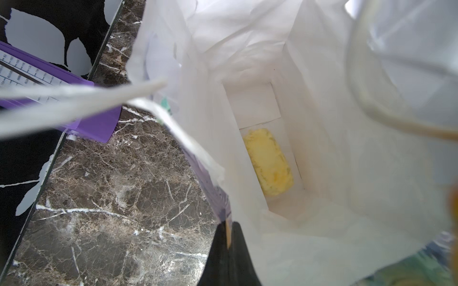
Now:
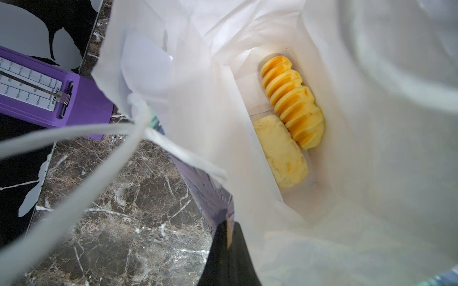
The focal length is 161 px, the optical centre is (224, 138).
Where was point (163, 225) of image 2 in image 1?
[161, 228]
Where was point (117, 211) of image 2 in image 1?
[117, 212]
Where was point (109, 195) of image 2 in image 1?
[111, 196]
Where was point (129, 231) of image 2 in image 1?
[127, 232]
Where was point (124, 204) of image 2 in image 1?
[124, 205]
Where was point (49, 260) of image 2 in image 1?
[45, 260]
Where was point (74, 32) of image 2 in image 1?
[87, 42]
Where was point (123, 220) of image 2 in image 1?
[123, 221]
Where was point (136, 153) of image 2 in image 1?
[140, 158]
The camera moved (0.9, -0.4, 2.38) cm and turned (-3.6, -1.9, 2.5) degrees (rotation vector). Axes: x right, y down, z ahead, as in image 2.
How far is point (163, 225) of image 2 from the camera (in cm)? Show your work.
In image 1: (161, 228)
Lens distortion: small, but non-square pixels can throw off triangulation
Estimated depth ≈ 27.5 cm
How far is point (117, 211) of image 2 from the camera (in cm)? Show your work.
In image 1: (117, 212)
Lens distortion: small
Without the rotation = (117, 212) rotated by (3.6, 1.9, -2.5) degrees = (130, 203)
Parallax in x = 130 − 117 = 13 px
Pixels from centre = 130 − 224 = -94 px
Depth = (focal length × move right − pixels from centre × move ahead) / parallax = (161 × 0.9 − (-94) × 2.38) / 13 = (144.9 − (-223.72)) / 13 = 368.62 / 13 = 28.4 cm
